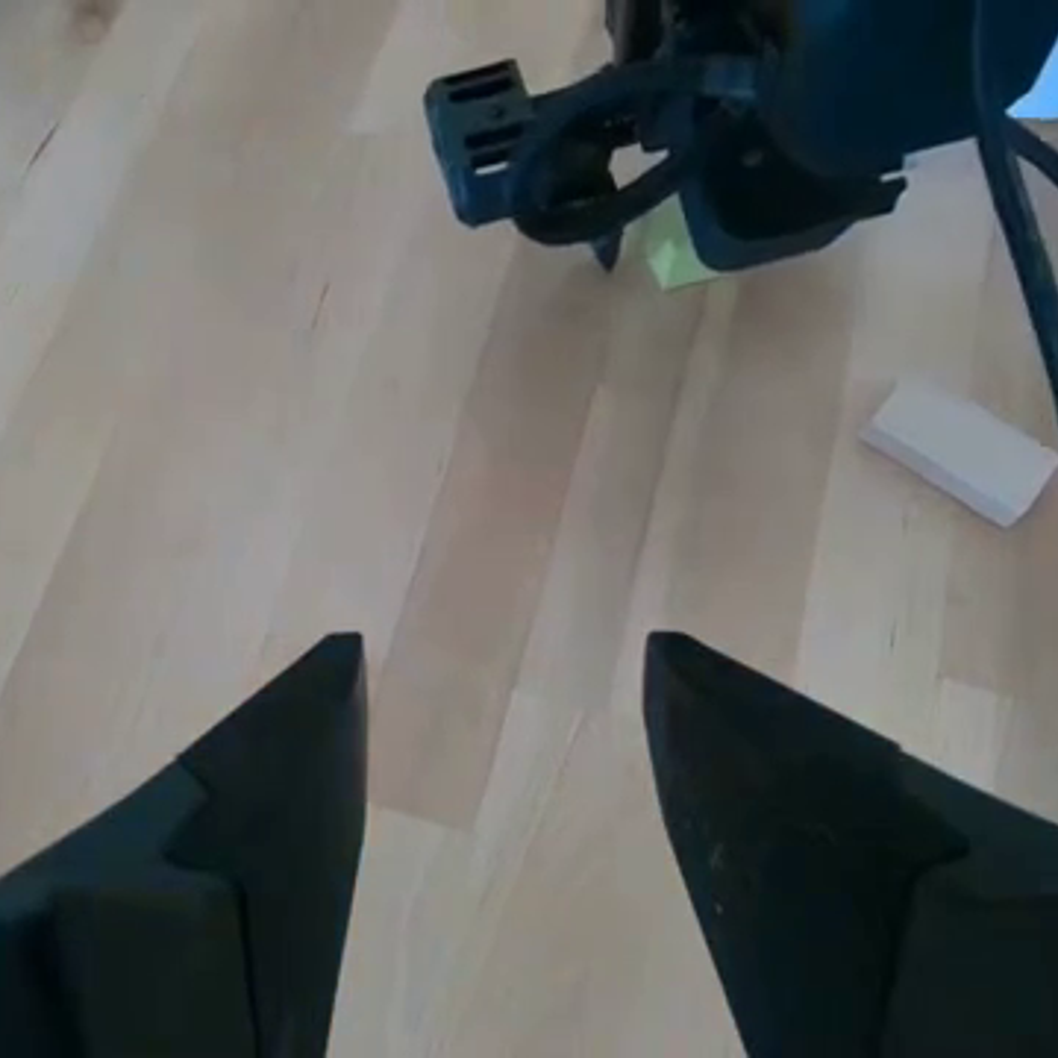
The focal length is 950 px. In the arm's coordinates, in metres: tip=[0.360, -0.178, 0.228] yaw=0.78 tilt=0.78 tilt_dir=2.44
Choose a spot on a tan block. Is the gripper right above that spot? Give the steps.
Tan block: at (965, 451)
Where the gripper would land: (514, 856)
Error right in the image ~ 0.170 m
Error up in the image ~ 0.141 m
Image right, in the arm's axes = (cos(yaw), sin(yaw)) = (cos(0.78), sin(0.78)) = (0.711, 0.703)
Image up, in the arm's axes = (-sin(yaw), cos(yaw)) = (-0.703, 0.711)
Move = error right * image right + error up * image up = 0.170 * (0.711, 0.703) + 0.141 * (-0.703, 0.711) = (0.022, 0.220) m
Target = tip + move = (0.360, -0.178) + (0.022, 0.220) = (0.382, 0.042) m
Distance to move = sqrt(0.022**2 + 0.220**2) = 0.221 m
Lined up (within 0.02 m)? 0.221 >= 0.02, so no
